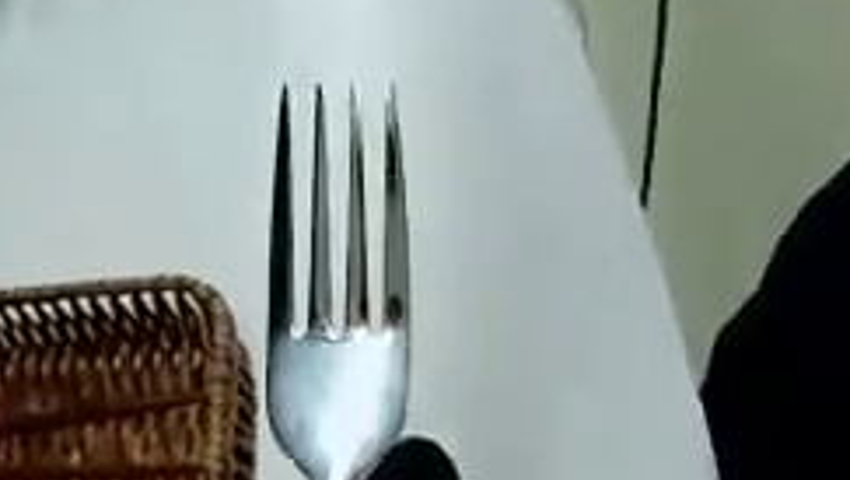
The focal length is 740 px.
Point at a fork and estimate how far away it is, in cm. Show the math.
Pixel: (337, 373)
Edge pixels: (271, 339), (407, 339)
Span in pixels = 407 - 271 = 136 px
True span ≈ 2.4 cm
Depth = focal length × true span / span in pixels = 740 × 2.4 / 136 = 13.1 cm
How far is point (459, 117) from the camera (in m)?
0.41
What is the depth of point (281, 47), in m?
0.46
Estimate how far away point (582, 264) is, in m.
0.34
